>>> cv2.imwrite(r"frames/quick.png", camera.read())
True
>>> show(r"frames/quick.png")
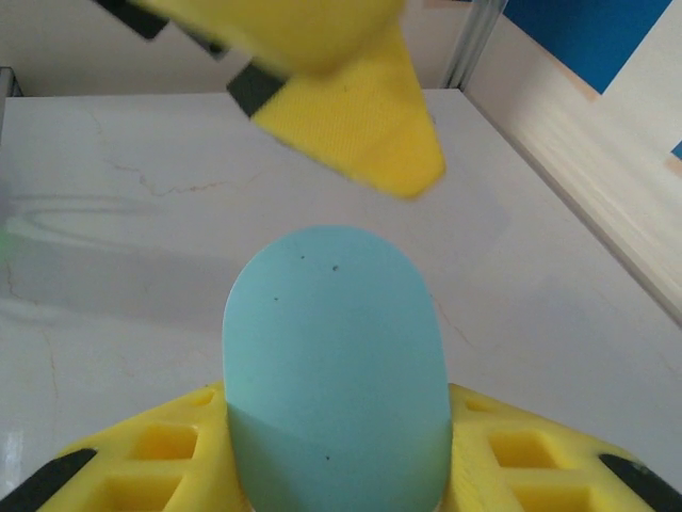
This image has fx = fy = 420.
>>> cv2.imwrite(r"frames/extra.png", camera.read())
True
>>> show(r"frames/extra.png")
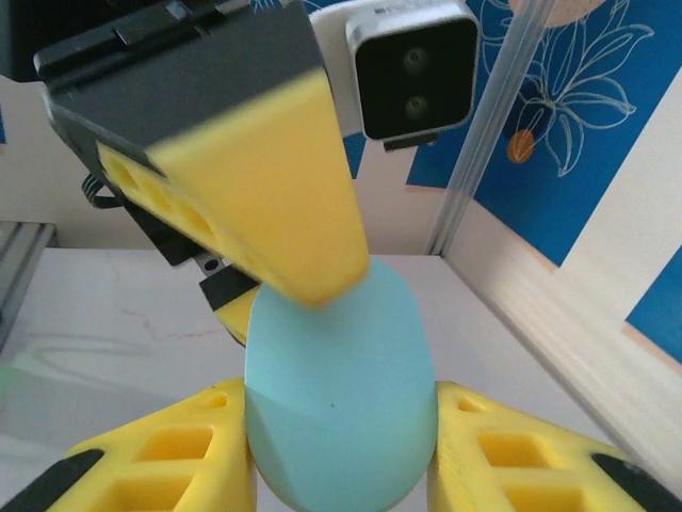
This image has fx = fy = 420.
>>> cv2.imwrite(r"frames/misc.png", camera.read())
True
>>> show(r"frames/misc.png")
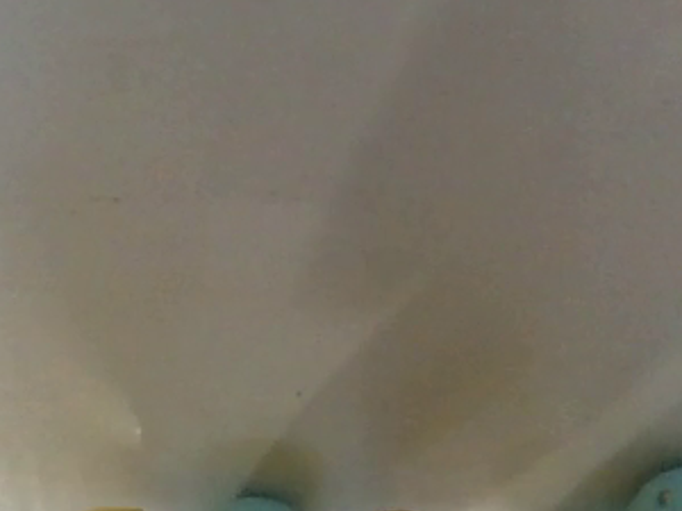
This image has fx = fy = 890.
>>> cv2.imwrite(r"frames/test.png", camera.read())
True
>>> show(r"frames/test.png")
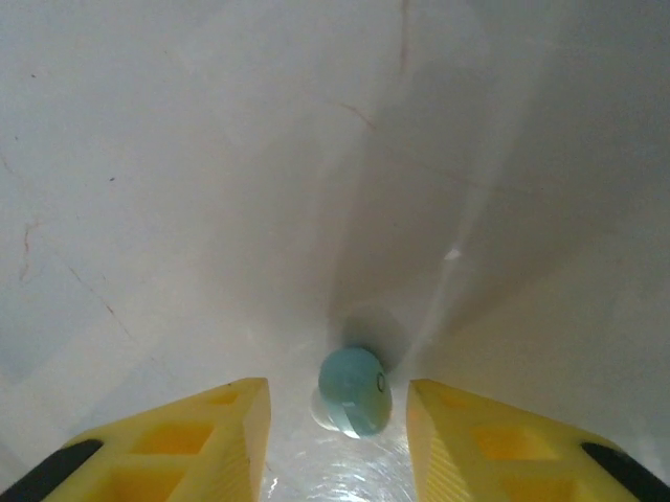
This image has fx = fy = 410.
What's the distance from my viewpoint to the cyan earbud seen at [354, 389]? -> 8.8 cm.
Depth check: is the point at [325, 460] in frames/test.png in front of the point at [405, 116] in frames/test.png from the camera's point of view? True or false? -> False.
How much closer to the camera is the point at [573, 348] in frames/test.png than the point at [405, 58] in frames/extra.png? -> 6.2 cm.
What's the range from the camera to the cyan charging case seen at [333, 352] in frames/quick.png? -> 7.3 cm.
